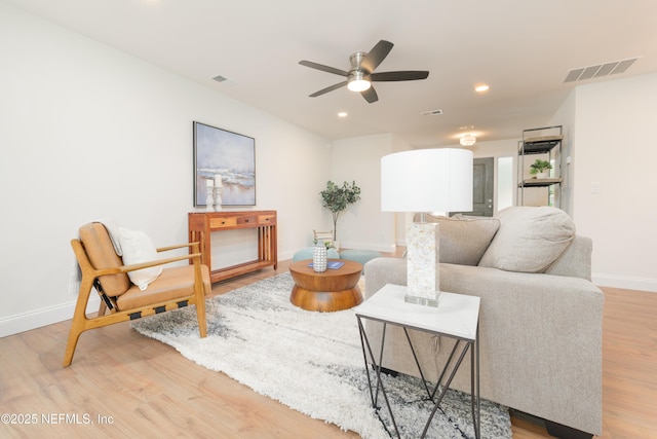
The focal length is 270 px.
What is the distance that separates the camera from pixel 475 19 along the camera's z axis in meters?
2.17

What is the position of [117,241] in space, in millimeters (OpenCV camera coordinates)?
(-1422, 145, 1810)

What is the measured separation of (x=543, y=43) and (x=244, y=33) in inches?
108

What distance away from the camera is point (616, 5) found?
6.58 ft

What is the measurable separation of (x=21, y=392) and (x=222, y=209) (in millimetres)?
2503

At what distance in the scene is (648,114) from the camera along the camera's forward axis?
3117 mm

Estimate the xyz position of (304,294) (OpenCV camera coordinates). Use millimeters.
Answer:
(-223, 691, 2477)

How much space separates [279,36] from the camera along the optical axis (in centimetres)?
240

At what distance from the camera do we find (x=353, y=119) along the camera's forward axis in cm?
473

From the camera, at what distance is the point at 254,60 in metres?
2.79

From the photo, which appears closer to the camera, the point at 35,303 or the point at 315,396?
the point at 315,396

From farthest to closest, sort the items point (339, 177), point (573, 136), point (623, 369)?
point (339, 177), point (573, 136), point (623, 369)

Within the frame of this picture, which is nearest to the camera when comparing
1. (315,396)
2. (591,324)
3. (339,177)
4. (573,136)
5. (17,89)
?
(591,324)

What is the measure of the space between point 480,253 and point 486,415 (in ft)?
2.48

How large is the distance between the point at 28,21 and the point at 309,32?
221 cm

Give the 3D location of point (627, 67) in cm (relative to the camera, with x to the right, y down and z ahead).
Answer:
(325, -165, 292)

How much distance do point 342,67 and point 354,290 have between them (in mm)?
2379

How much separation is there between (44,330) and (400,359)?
2712 mm

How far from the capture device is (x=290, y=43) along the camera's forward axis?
8.21 ft

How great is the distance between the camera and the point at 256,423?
1.20 metres

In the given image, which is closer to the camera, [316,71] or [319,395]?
[319,395]

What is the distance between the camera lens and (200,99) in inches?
134
